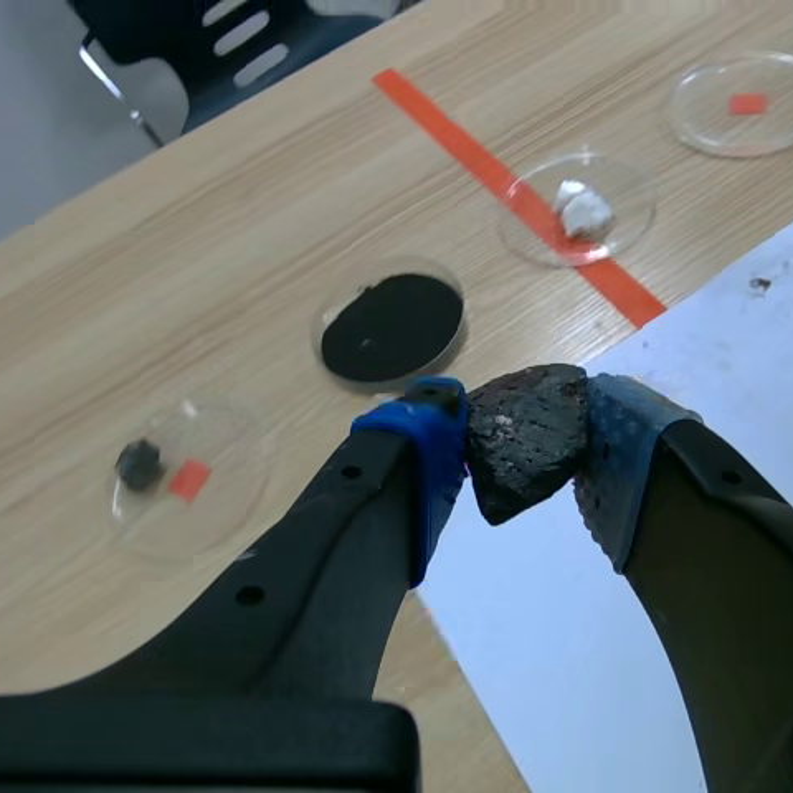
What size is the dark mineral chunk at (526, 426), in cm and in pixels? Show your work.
Actual span ≈ 2.6 cm
Edge pixels: (525, 371), (528, 508)
Span in the image = √((528 - 525)² + (508 - 371)²) = 137 px
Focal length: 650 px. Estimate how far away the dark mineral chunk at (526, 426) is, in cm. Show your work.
Distance from the camera = focal length · actual span / span in the image = 650 · 2.6 / 137 = 12.3 cm
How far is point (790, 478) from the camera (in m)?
0.277
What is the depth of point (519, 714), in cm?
25.3
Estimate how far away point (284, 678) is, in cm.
6.6
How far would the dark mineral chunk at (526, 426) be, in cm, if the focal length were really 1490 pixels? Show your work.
Distance from the camera = focal length · actual span / span in the image = 1490 · 2.6 / 137 = 28.3 cm
